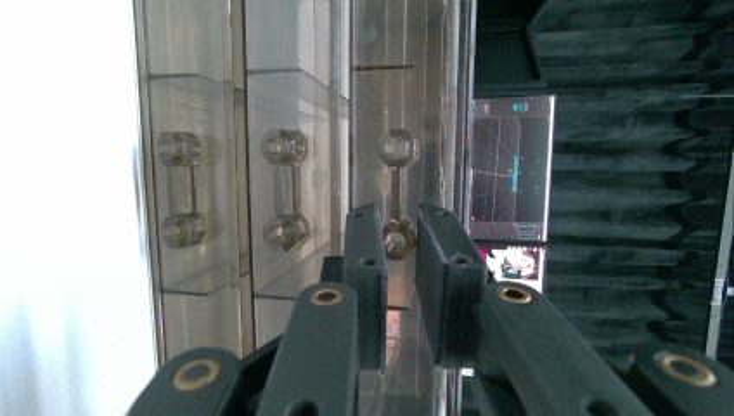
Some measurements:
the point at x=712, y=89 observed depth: 1.65 m
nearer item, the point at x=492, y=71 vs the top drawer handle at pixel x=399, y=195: The top drawer handle at pixel x=399, y=195
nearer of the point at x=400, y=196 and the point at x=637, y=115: The point at x=400, y=196
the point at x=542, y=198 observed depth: 1.50 m
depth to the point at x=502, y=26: 1.68 m
